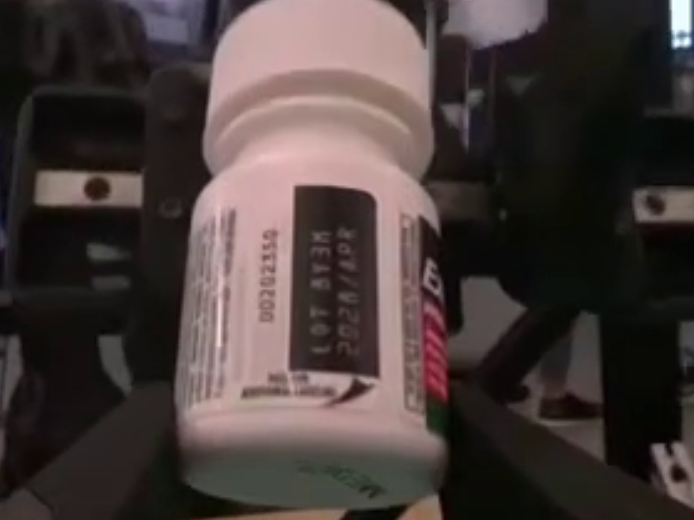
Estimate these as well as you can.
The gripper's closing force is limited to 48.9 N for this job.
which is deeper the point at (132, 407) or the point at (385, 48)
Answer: That's the point at (385, 48).
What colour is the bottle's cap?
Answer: The cap is white.
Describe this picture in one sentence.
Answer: A pill-style bottle with a printed label is seen up close in front of dark mechanical parts, with a blurry room and someone's shoe in the background.
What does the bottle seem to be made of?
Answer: It seems to be made of plastic.
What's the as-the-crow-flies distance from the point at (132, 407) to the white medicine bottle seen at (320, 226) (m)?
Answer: About 0.033 metres apart.
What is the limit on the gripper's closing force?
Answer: The limit is 48.9 N.
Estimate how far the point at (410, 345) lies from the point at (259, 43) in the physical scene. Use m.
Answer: Around 0.055 metres, point to point.
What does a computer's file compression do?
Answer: It makes files take up less storage space.
